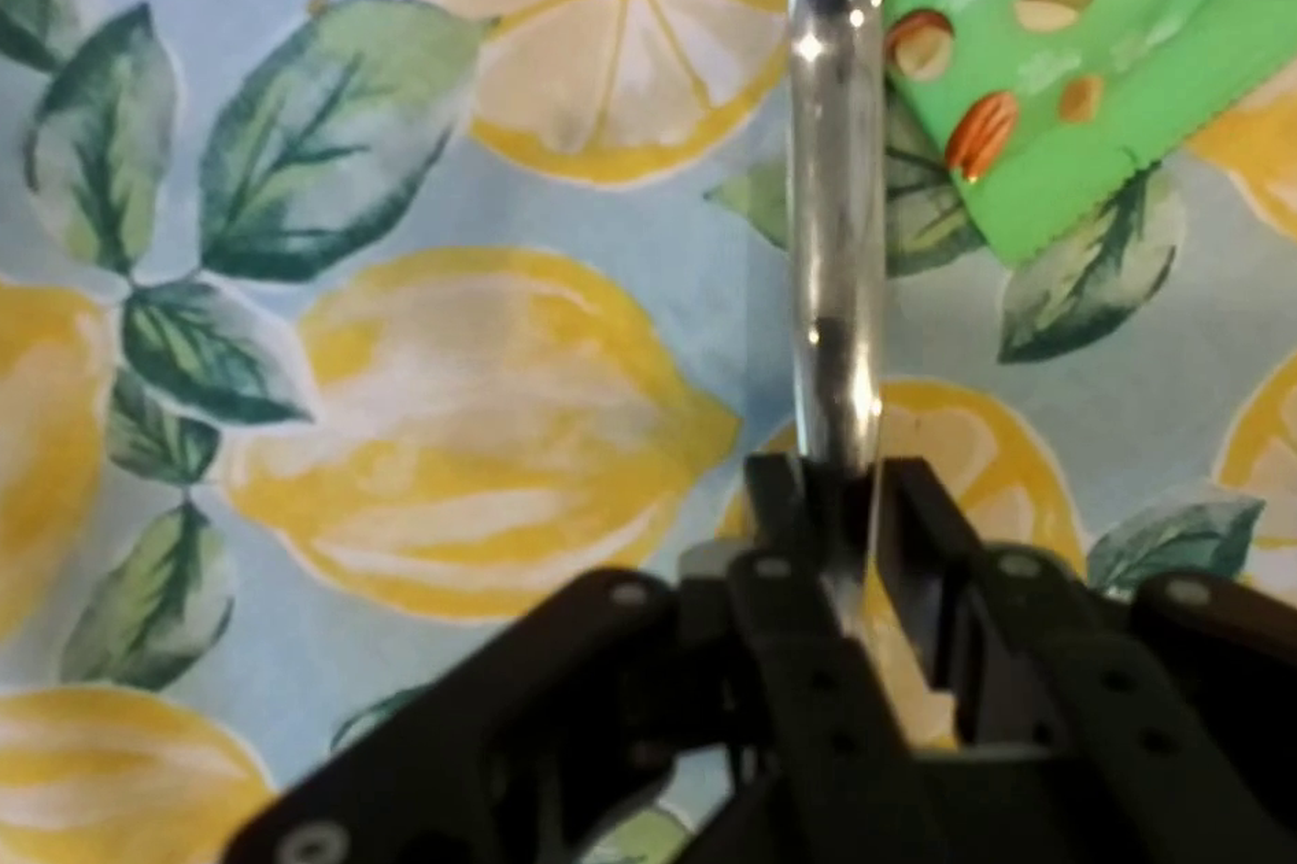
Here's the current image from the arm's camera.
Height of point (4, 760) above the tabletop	1.7 cm
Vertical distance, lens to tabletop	17.6 cm
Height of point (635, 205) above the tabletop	0.0 cm
